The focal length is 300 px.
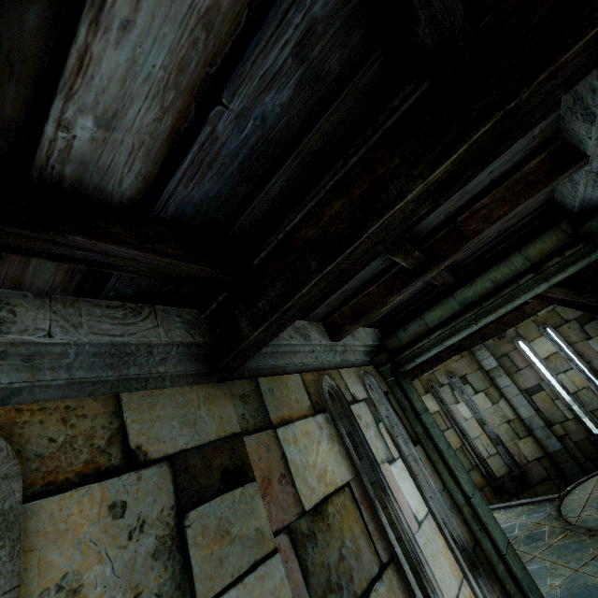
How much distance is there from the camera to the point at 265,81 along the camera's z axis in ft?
4.21

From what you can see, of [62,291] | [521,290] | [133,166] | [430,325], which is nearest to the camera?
[133,166]

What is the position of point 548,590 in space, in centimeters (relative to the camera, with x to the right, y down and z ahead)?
(384, 448, 460)

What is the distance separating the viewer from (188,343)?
7.28 feet

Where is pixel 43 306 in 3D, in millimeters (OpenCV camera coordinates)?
(-1426, 39, 1668)

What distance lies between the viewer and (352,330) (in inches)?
144

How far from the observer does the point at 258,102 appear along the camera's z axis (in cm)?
134

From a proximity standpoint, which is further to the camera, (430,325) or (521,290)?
(430,325)

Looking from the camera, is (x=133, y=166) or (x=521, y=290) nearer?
(x=133, y=166)

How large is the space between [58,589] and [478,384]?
12.6 metres

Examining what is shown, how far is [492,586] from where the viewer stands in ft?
10.6

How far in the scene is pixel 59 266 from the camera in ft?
5.28

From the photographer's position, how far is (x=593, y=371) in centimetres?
950

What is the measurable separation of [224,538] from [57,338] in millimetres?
1477

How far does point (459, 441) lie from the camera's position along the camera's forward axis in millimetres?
10156

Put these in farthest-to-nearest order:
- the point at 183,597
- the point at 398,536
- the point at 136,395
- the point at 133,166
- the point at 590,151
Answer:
the point at 398,536, the point at 590,151, the point at 136,395, the point at 183,597, the point at 133,166

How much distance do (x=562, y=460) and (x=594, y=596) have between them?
7057 millimetres

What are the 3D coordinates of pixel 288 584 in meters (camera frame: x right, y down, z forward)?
(-0.07, 1.75, 1.83)

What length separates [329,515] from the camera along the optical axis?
2344 mm

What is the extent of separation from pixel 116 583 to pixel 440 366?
39.5 feet

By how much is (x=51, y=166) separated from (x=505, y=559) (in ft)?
18.3

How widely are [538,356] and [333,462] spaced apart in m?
11.2

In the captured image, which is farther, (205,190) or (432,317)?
(432,317)
